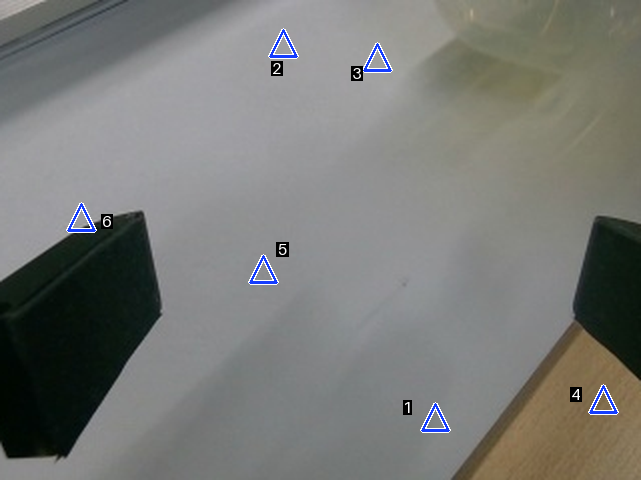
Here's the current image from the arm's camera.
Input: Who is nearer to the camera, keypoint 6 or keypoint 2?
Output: Keypoint 6
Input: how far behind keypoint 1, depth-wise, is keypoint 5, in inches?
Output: 1.0 in
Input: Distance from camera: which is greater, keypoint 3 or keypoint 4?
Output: Keypoint 3
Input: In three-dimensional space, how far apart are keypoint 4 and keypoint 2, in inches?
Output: 7.6 in
